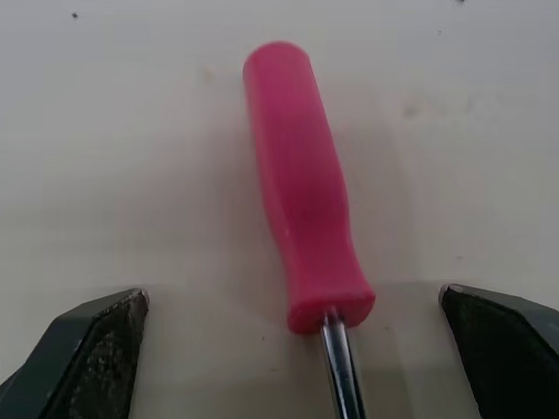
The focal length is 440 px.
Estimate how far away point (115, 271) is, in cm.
10.9
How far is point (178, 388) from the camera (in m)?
0.10
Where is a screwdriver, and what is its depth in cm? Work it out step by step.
Position in the image: (307, 230)
Opposite edges: (288, 289), (362, 274)
Apparent size = √((362 - 288)² + (289 - 274)²) = 76 px
Physical size ≈ 1.6 cm
Distance = focal length × physical size / apparent size = 440 × 1.6 / 76 = 9.3 cm
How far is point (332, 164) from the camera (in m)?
0.11
